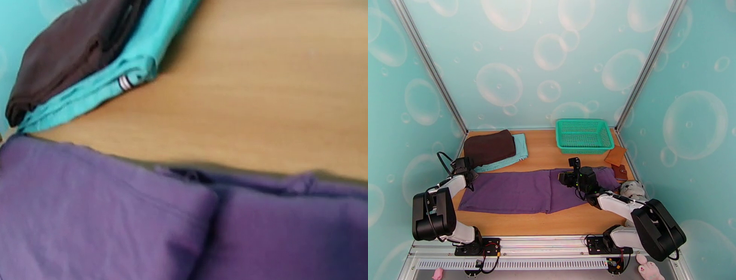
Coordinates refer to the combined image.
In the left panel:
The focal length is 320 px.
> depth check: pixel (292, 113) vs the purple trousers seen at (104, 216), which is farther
The purple trousers seen at (104, 216).
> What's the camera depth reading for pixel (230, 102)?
26.4 cm.
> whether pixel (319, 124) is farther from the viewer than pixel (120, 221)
Nope.
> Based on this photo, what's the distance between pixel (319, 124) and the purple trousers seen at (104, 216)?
18.7 cm.
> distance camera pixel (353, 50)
22.0 cm.
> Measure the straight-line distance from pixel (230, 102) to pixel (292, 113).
5.8 cm.
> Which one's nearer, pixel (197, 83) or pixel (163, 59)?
Pixel (197, 83).
